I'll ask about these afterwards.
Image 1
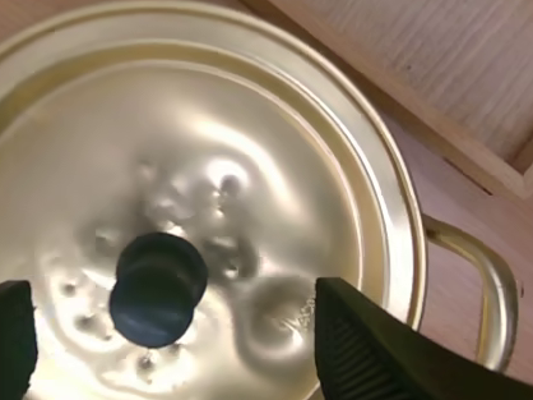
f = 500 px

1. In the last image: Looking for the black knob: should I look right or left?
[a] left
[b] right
[a] left
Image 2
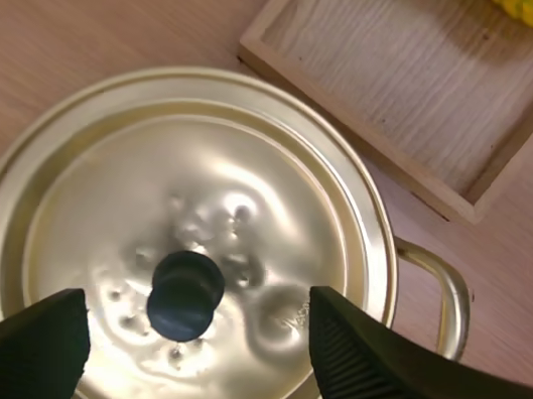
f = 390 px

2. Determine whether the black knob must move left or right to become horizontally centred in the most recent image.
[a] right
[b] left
[a] right
